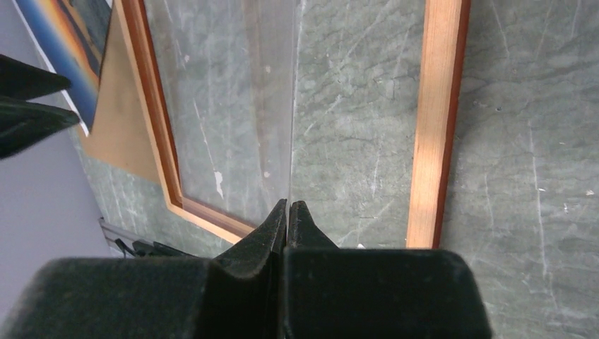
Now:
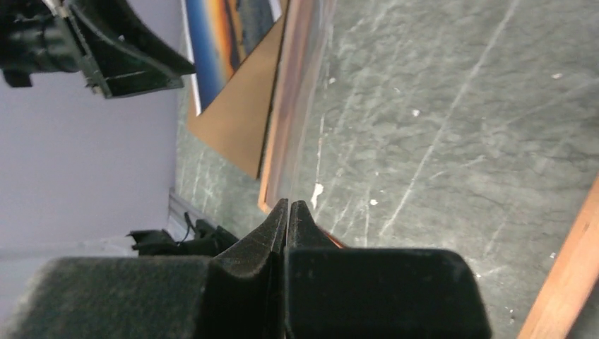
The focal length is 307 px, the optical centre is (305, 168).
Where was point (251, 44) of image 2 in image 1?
[100, 40]
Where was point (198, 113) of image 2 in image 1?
[87, 133]
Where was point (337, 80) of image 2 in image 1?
[191, 56]
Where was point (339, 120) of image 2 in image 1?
[208, 99]
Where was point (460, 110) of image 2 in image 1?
[305, 53]
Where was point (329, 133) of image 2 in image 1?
[205, 116]
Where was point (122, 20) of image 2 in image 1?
moved
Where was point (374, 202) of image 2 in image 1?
[267, 174]
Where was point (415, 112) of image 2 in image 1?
[268, 68]
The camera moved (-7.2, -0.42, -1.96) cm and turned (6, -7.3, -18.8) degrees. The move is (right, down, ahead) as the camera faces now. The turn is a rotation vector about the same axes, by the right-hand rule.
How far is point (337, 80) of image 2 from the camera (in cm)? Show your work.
Match in image 1: (191, 56)
Lens distortion: small
Without the rotation = (191, 56) rotated by (-6, 7.3, 18.8) degrees = (270, 71)
Parallax in x = 270 - 337 = -67 px
Pixels from centre = 270 - 305 = -35 px
Depth = (focal length * move right - pixels from centre * move ahead) / parallax = (307 * (-7.2) - (-35) * (-1.96)) / (-67) = (-2210.4 - 68.6) / (-67) = -2279 / (-67) = 34.0 cm
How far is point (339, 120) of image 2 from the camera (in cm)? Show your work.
Match in image 1: (208, 99)
Lens distortion: small
Without the rotation = (208, 99) rotated by (-6, 7.3, 18.8) degrees = (271, 113)
Parallax in x = 271 - 339 = -68 px
Pixels from centre = 271 - 305 = -34 px
Depth = (focal length * move right - pixels from centre * move ahead) / parallax = (307 * (-7.2) - (-34) * (-1.96)) / (-68) = (-2210.4 - 66.64) / (-68) = -2277.04 / (-68) = 33.5 cm
